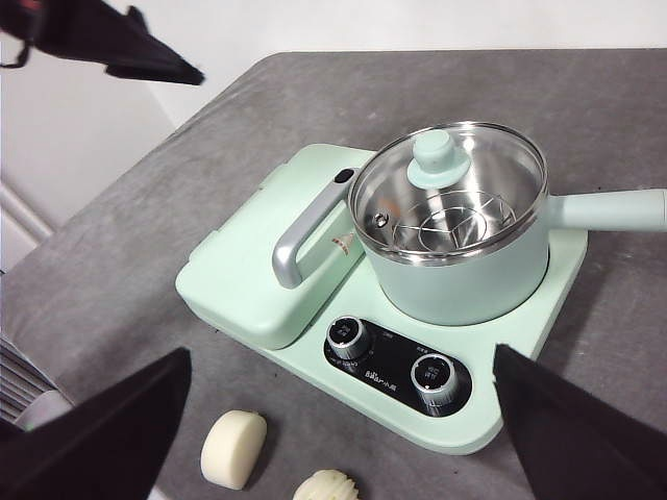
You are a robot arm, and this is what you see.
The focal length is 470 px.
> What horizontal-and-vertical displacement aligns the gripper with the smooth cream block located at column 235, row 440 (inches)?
left 3.6 and down 8.9
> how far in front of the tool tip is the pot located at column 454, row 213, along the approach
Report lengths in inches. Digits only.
10.3
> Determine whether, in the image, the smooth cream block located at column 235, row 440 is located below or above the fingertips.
Below
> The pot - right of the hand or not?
Yes
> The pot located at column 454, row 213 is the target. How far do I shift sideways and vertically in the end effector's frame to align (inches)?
right 3.6 and down 1.5
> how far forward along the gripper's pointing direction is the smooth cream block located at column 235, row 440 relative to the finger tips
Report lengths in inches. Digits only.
8.3
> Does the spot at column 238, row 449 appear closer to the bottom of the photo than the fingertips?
Yes
